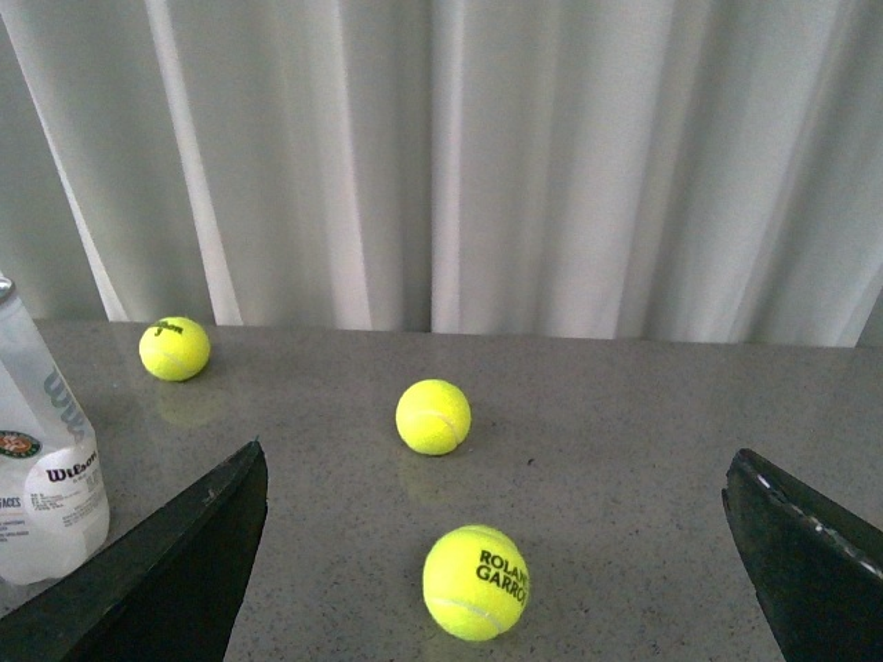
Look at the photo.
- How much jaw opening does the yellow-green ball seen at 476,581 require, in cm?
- Roughly 6.6 centimeters.
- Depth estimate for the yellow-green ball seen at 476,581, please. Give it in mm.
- Roughly 320 millimeters.
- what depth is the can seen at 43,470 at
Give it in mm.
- Roughly 342 millimeters.
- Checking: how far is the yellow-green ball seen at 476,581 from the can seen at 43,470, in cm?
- Roughly 27.8 centimeters.
